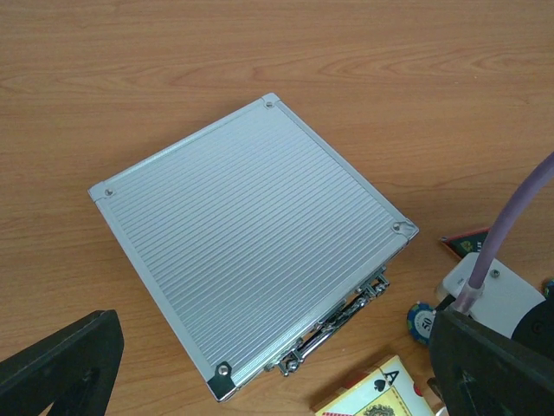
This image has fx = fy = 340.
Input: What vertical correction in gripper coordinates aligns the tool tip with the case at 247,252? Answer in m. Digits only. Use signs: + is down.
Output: 0.07
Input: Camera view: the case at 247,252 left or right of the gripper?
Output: left
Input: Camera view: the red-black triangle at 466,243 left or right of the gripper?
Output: right
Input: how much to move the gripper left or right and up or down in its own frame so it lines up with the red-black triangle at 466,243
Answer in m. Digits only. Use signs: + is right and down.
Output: (0.21, 0.12)
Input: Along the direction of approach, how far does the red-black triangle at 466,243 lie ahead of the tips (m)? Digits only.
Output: 0.26
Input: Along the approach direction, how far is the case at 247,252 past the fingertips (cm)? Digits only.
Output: 16
